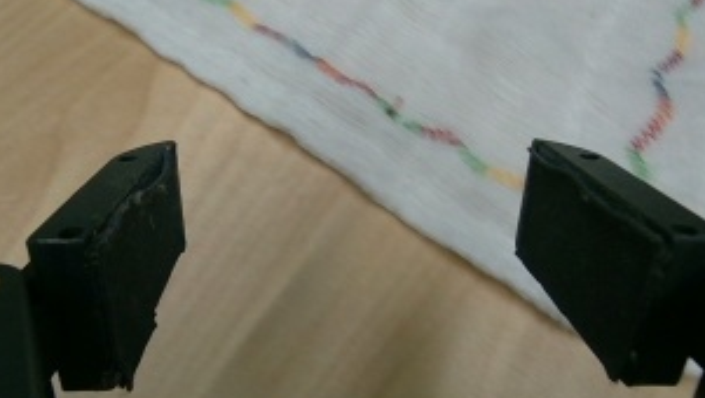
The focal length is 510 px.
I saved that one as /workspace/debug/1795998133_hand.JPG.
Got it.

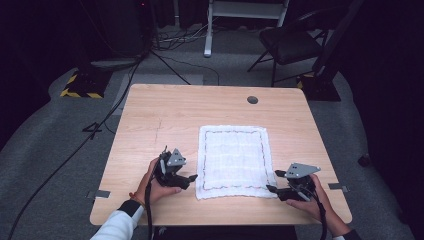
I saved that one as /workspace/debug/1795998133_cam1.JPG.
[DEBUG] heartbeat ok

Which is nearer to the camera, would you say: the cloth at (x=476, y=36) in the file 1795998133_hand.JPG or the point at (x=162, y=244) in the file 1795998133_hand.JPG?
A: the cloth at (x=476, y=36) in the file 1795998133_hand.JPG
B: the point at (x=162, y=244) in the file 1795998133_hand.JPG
B
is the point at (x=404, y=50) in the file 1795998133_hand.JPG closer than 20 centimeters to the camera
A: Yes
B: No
A
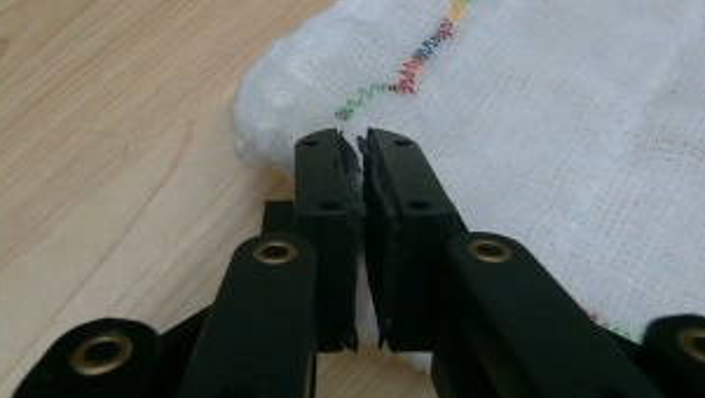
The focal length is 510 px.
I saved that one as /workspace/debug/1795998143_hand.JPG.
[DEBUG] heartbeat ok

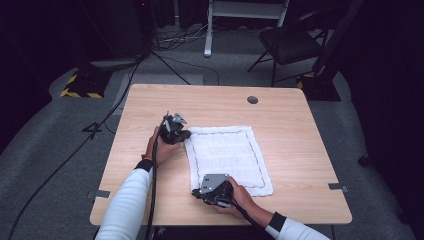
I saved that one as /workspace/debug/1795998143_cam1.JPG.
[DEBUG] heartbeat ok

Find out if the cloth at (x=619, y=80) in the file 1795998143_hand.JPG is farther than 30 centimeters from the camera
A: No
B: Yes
A
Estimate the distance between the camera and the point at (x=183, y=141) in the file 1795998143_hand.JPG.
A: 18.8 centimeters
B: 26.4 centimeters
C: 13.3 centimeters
C
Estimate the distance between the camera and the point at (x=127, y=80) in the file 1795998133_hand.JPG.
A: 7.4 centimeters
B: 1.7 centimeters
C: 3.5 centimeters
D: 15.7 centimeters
D
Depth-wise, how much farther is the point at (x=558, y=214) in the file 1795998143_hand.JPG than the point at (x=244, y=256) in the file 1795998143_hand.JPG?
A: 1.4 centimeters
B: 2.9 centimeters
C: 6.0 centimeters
C
